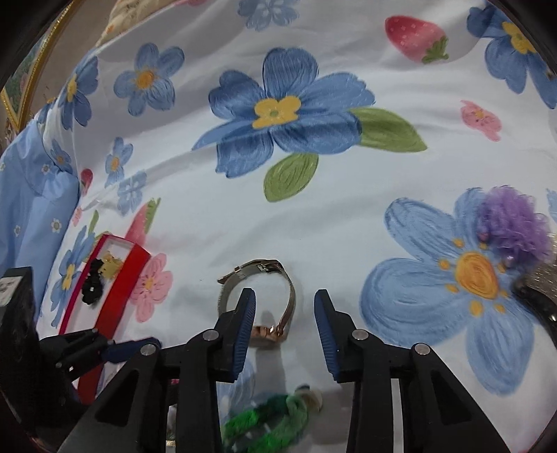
Q1. For this image, determine the depth of the point at 164,104. Measure in mm. Format: JSON
A1. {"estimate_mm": 314}

Q2. Work out how far the point at 187,301 is from the camera's viewpoint. Measure in mm. Format: JSON
A2. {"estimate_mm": 169}

Q3. Work out which of the point at 316,235 and the point at 430,290 is closer to the camera. Format: JSON
A3. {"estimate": "point at 430,290"}

Q4. Of the point at 410,148 and the point at 272,136, which is a longer way from the camera? Format: JSON
A4. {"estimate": "point at 272,136"}

Q5. In this photo, does the point at 256,165 lie less than 100 millimeters from the point the shot was taken from? Format: JSON
A5. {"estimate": false}

